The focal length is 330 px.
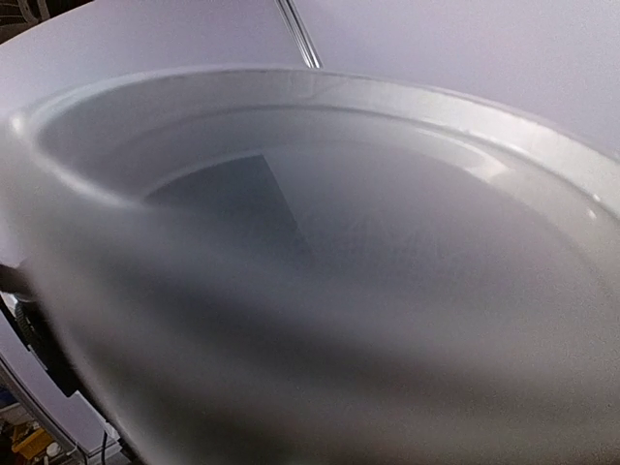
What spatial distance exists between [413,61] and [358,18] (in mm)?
165

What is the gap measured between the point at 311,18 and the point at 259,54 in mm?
166

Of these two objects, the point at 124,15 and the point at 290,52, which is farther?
the point at 290,52

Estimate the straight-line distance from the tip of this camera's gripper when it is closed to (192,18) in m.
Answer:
0.817

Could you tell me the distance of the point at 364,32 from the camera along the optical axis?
63.1 cm

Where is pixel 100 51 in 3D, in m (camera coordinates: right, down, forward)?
(-0.460, -0.383, 0.528)

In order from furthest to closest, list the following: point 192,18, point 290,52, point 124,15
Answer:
1. point 290,52
2. point 192,18
3. point 124,15

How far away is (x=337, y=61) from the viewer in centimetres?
74.0

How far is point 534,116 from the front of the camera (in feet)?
1.477

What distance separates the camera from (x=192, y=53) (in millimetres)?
638

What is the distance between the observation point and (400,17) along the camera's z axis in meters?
0.548

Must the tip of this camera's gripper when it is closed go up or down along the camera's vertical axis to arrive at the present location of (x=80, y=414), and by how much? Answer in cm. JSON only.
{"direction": "down", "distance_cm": 37.3}

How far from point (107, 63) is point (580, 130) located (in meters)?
0.904

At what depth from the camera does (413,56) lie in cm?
58.0

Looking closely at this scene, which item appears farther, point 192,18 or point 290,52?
point 290,52

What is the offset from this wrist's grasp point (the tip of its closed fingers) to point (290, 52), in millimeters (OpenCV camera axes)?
(-65, -516, 675)

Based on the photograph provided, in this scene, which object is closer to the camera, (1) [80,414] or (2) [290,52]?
(1) [80,414]

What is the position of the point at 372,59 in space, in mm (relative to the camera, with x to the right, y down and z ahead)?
(129, -381, 659)

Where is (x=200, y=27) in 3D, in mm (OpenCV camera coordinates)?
(-269, -476, 637)

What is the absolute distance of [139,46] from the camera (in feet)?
1.878

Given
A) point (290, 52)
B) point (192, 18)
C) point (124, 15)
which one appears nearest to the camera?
point (124, 15)

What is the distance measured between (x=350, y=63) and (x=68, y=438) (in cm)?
113.8

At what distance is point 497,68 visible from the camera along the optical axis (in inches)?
18.10

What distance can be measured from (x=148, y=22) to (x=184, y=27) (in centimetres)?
8.7

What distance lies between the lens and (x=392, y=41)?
0.595 meters

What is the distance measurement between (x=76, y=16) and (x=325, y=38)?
602mm
